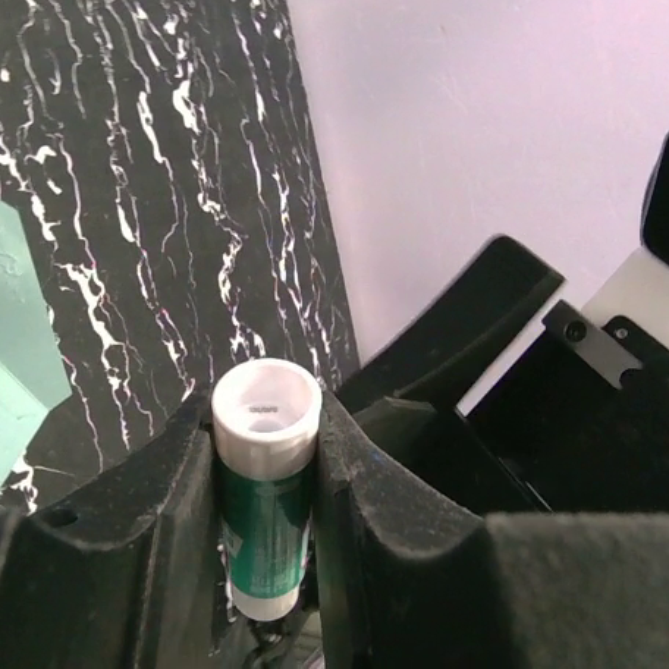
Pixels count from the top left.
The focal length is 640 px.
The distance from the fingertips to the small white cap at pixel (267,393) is 3.1 cm.
